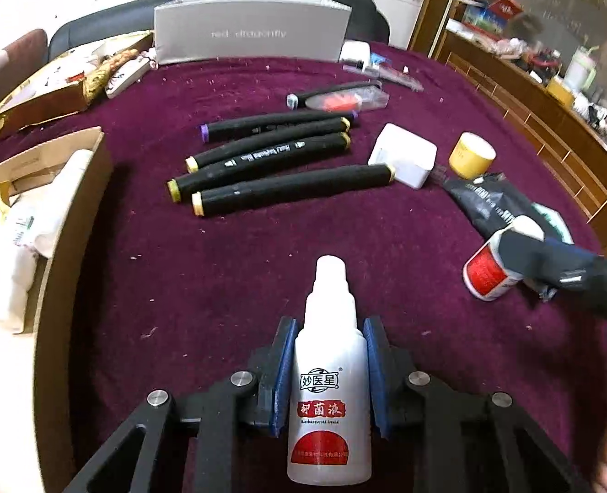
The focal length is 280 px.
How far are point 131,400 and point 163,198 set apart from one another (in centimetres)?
12.9

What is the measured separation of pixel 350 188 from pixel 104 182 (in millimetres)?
187

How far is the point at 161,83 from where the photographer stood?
286 mm

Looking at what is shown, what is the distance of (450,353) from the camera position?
0.444 feet

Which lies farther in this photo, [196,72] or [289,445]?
[196,72]

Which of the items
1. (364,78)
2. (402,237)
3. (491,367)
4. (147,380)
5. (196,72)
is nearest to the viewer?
(147,380)

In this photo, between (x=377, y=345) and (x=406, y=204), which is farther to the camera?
(x=406, y=204)

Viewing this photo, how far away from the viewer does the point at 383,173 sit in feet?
0.66

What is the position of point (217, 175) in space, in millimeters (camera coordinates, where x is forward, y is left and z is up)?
(177, 57, 47)

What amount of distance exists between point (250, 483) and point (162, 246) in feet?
0.44

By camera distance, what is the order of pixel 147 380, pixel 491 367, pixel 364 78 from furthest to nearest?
pixel 364 78
pixel 491 367
pixel 147 380

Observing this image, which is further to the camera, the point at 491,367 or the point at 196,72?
the point at 196,72

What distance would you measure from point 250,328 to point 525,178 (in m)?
0.37

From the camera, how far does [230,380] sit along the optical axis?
0.08m

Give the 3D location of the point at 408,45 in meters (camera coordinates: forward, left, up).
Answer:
(1.268, -0.591, 1.202)

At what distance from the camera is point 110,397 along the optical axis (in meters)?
0.10

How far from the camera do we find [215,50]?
32.7 centimetres

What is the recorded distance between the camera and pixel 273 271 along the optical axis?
154 millimetres

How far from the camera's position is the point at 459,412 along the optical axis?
0.06 m

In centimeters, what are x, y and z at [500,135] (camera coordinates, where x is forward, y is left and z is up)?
(33.9, -30.6, 18.1)

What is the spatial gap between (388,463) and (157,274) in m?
0.15

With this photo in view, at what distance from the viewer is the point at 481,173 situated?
0.23m

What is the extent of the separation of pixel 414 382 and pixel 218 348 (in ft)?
0.30
